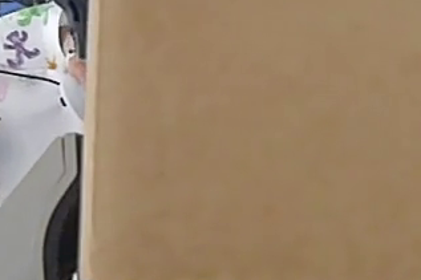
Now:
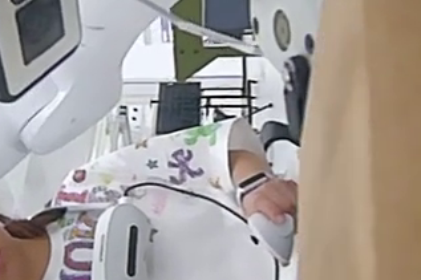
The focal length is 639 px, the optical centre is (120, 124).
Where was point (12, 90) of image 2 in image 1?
moved
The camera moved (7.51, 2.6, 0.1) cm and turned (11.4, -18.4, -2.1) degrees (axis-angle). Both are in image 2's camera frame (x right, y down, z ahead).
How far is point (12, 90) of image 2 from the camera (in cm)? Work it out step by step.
In image 1: it moved, so can't triangulate
Depth by eye ≈ 16.1 cm
